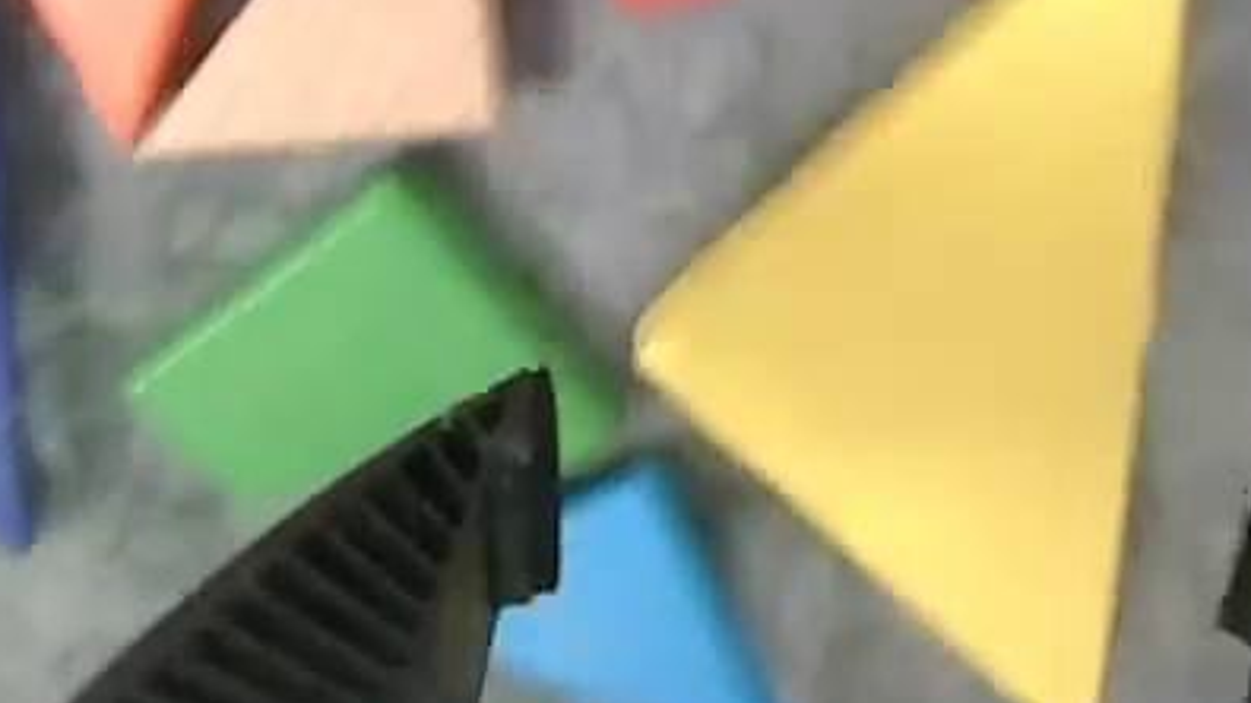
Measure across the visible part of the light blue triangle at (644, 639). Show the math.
Actual size: about 2.2 cm
Edges: (538, 686), (730, 602)
Apparent size = sqrt((730 - 538)^2 + (686 - 602)^2) = 210 px
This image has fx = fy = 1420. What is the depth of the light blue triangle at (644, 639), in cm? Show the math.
Distance from the camera = focal length * actual size / apparent size = 1420 * 2.2 / 210 = 14.9 cm
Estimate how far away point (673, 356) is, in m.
0.145
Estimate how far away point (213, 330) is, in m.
0.140
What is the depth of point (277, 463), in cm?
14.6
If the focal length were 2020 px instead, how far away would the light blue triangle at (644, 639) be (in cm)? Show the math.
Distance from the camera = focal length * actual size / apparent size = 2020 * 2.2 / 210 = 21.2 cm
